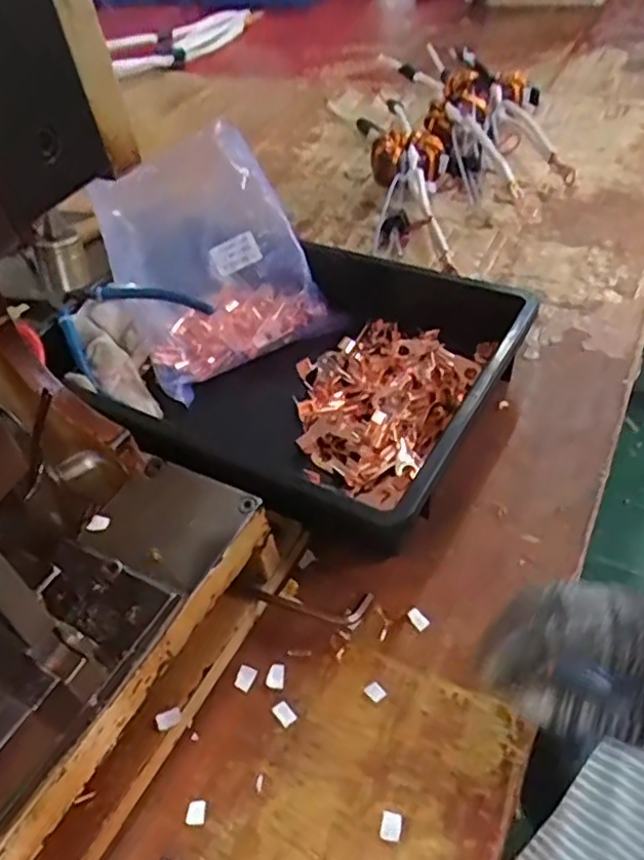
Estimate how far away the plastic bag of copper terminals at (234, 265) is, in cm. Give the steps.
Edge pixels: (149, 160), (255, 358)
Real span ≈ 19.9 cm
Apparent span = √((255 - 149)² + (358 - 160)²) = 225 px
Focal length ≈ 680 px
Distance from the camera = focal length · real span / apparent span = 680 · 19.9 / 225 = 60.1 cm
